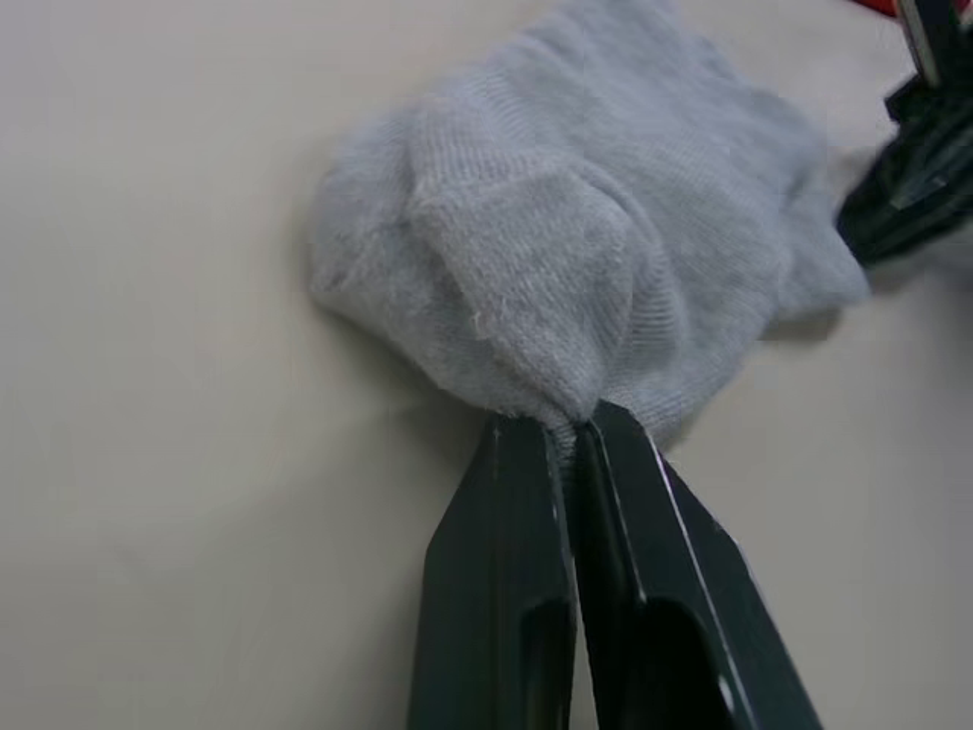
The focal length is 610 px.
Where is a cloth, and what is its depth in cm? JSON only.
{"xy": [579, 227], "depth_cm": 8.8}
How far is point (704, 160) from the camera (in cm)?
13.8
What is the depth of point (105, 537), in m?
0.08
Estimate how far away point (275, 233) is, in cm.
10.5
